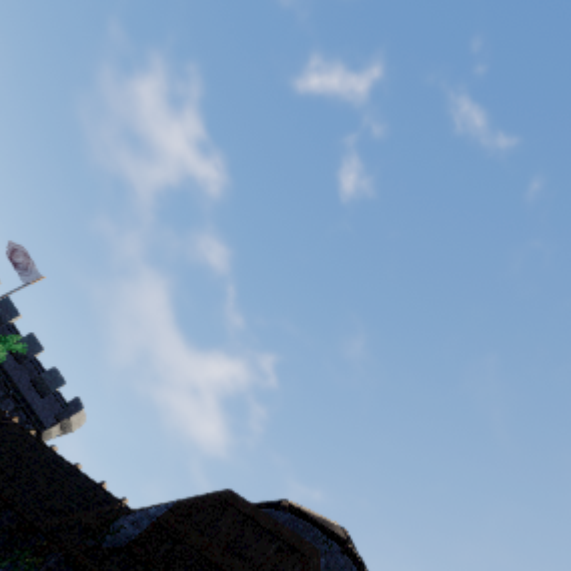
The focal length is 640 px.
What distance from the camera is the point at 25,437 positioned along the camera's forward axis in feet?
74.8

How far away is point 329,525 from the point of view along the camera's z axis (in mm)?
20320

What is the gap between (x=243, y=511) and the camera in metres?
15.8

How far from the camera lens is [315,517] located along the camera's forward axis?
795 inches

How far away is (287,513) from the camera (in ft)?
65.4
